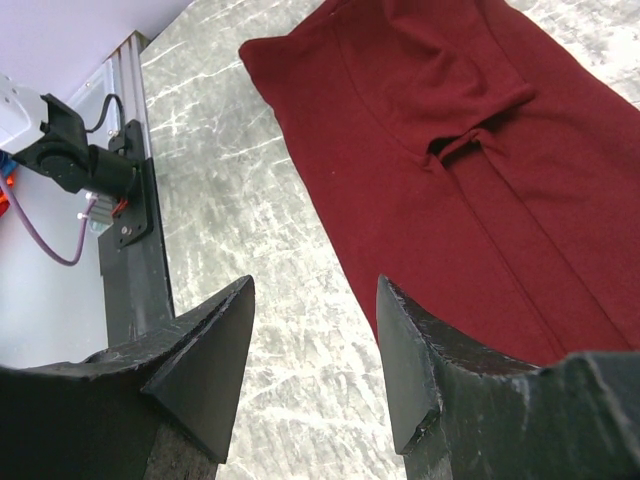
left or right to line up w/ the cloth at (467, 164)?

Right, no doubt.

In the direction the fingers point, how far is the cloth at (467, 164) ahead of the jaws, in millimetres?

Roughly 172mm.

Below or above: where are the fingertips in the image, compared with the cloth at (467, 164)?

In the image, the fingertips are below the cloth at (467, 164).

